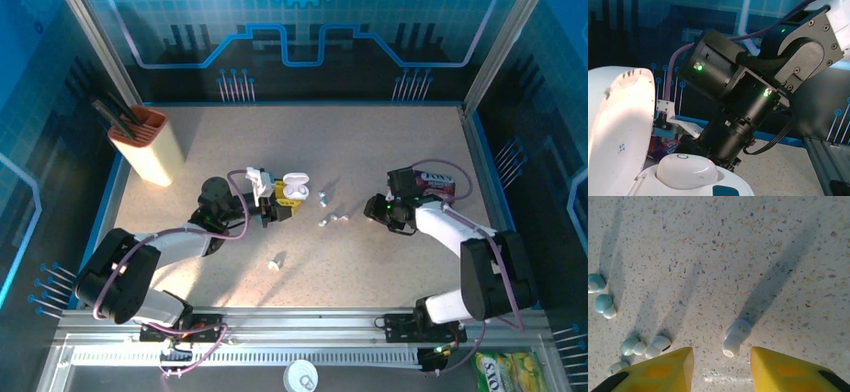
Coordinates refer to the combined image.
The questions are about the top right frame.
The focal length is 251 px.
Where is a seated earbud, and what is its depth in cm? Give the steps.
Position in the image: (685, 170)
Endpoints: (656, 168), (718, 175)
Span in pixels = √((718 − 656)² + (175 − 168)²) = 62 px
Physical span ≈ 2.2 cm
Distance = focal length × physical span / span in pixels = 251 × 2.2 / 62 = 8.9 cm
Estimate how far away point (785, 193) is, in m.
0.462
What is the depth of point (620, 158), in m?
0.097
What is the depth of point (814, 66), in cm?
26.0
